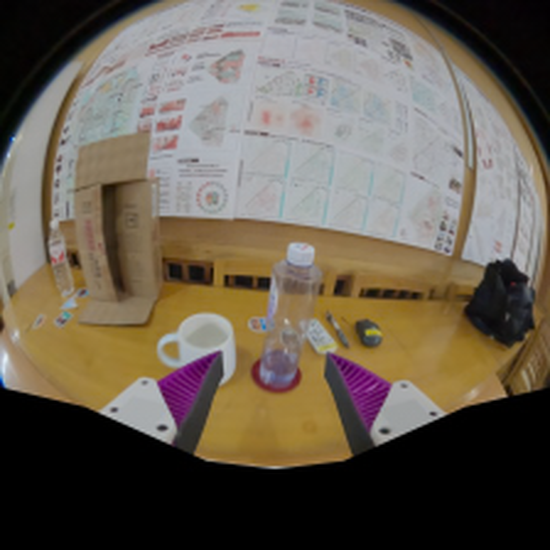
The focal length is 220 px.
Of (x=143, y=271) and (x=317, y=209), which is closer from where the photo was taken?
(x=143, y=271)

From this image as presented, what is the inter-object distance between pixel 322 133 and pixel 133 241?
54.9 centimetres

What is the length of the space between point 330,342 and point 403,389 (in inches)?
14.34

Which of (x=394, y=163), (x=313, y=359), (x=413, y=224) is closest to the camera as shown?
(x=313, y=359)

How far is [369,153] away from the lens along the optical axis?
19.58 inches

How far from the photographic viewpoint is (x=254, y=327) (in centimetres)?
46.7

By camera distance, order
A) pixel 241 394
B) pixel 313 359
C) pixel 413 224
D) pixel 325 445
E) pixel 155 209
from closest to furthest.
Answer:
1. pixel 325 445
2. pixel 241 394
3. pixel 313 359
4. pixel 155 209
5. pixel 413 224

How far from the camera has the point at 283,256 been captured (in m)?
0.633

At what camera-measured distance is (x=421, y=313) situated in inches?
23.71

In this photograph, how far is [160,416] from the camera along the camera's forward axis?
66mm

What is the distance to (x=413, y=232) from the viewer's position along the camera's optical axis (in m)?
0.602

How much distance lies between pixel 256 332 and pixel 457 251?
85.4cm

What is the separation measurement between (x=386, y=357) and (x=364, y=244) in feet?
1.184

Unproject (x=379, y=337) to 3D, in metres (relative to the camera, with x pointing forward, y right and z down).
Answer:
(0.433, 0.236, 0.144)

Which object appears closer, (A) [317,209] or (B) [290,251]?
(B) [290,251]

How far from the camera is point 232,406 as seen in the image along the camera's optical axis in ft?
0.921

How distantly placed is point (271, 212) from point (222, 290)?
256 millimetres

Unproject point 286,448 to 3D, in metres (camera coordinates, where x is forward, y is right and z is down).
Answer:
(0.224, 0.015, 0.243)

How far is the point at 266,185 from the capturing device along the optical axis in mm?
532

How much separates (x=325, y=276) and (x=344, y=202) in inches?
8.82

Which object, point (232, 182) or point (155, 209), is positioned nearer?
point (155, 209)

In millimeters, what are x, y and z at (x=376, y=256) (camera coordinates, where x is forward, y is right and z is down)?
(655, 336, -58)

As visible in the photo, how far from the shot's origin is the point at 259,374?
1.136ft
